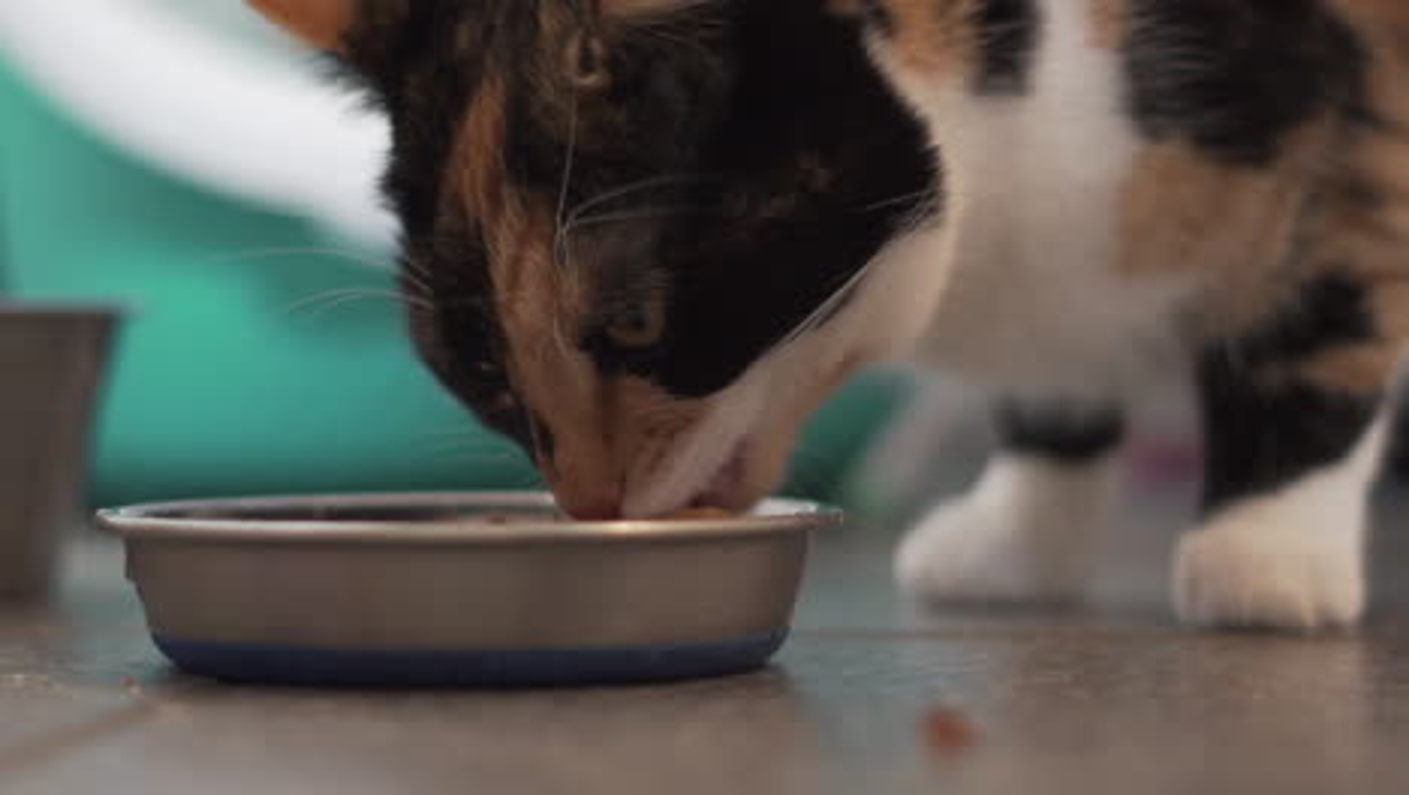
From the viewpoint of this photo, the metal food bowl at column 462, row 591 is 26.5 inches away.
